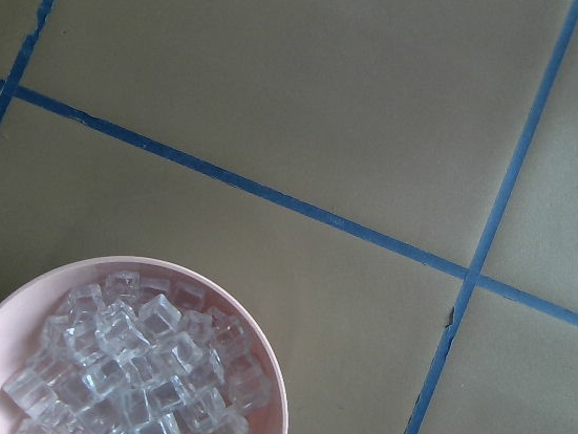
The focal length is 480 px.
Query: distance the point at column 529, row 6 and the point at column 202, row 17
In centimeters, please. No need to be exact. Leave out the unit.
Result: 28
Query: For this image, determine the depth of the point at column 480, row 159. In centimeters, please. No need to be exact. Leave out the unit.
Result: 40
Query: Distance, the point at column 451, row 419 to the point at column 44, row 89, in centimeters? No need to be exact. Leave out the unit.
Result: 43
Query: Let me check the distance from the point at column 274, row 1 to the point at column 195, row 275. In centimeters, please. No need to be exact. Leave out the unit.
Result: 24
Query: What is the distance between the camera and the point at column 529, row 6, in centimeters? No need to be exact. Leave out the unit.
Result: 41
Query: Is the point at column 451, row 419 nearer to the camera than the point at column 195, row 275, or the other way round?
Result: point at column 195, row 275
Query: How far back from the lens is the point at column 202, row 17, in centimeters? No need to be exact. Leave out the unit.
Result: 40
